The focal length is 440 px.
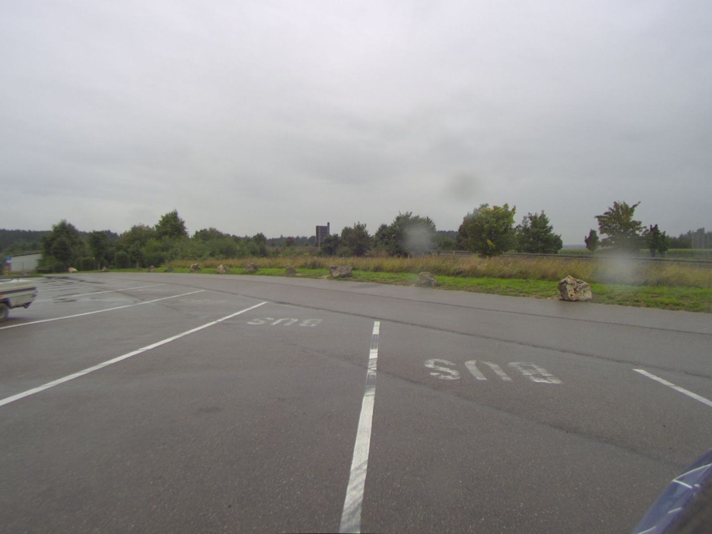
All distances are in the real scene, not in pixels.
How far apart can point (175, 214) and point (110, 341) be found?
77.2m

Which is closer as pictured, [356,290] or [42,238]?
[356,290]

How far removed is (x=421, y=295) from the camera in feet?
47.9

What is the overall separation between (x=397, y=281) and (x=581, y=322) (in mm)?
9722

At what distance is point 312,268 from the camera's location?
2810 cm

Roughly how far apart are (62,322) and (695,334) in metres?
12.0

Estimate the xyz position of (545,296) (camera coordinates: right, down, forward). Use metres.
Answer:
(5.76, 0.86, 13.83)

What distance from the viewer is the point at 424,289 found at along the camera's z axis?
16398 mm

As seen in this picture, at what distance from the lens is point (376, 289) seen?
16.3 m

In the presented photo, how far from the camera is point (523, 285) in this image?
623 inches

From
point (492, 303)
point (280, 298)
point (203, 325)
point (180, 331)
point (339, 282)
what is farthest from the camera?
point (339, 282)

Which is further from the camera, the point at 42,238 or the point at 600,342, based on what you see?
the point at 42,238

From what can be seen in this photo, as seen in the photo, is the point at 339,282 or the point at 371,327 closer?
the point at 371,327

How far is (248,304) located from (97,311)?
3.85 metres

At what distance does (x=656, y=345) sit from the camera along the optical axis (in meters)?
7.41

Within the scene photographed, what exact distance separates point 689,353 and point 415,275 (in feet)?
43.8

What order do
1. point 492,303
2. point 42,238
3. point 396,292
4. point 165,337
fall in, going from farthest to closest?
1. point 42,238
2. point 396,292
3. point 492,303
4. point 165,337

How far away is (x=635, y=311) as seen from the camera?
11.0m

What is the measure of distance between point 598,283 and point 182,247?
59.3 metres

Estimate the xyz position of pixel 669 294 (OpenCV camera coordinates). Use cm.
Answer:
(861, 74, 1265)

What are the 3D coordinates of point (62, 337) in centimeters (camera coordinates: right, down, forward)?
(-498, 116, 724)

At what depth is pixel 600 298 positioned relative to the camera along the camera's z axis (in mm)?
12900

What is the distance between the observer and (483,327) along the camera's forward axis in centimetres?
895
